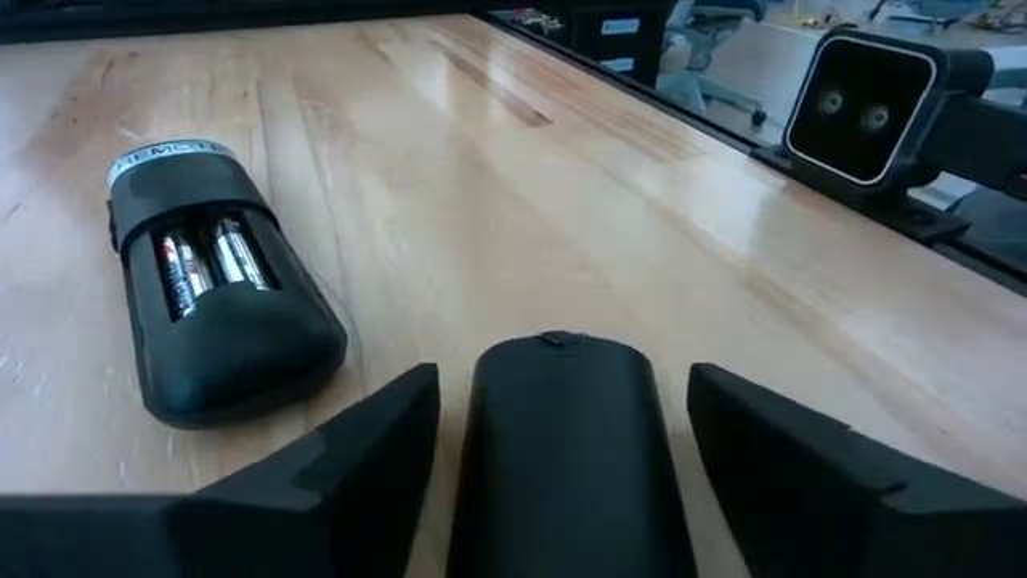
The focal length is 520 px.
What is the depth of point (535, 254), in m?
0.171
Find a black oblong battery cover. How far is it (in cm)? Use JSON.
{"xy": [560, 442], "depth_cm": 8.7}
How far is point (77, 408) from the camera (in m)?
0.115
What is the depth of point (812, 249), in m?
0.177
